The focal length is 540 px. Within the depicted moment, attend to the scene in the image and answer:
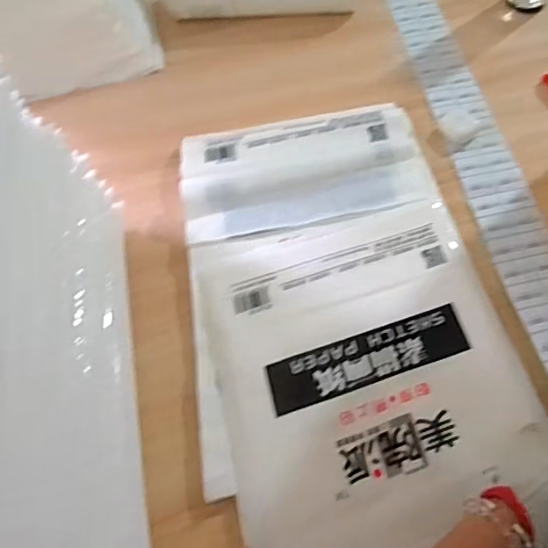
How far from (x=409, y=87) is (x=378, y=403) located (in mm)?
458

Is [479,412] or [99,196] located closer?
[479,412]

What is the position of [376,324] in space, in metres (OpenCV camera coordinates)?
(0.109, 0.051, 0.569)

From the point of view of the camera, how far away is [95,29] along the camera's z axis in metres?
0.73

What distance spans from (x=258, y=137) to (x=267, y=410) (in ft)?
1.12

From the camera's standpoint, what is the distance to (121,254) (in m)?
0.64

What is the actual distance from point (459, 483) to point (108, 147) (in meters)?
0.57

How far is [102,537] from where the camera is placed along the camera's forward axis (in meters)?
0.46

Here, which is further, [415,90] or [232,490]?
[415,90]

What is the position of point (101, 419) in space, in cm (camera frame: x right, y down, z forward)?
(-14.1, 11.8, 51.3)

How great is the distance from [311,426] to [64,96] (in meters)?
0.57

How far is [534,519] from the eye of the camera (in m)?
0.41

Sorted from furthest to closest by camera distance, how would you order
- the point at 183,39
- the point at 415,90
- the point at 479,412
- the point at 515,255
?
the point at 183,39, the point at 415,90, the point at 515,255, the point at 479,412

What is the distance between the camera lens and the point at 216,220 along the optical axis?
64.8 cm

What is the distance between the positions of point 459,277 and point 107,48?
22.35 inches

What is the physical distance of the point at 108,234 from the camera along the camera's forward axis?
0.61m

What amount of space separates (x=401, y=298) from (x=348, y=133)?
0.23m

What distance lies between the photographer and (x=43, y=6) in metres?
0.65

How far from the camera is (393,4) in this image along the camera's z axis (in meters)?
0.83

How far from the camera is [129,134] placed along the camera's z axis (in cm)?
75.7

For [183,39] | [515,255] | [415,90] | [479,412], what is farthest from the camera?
[183,39]

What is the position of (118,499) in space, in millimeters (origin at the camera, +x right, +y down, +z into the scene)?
(-121, 179, 504)

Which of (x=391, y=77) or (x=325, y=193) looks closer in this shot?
(x=325, y=193)
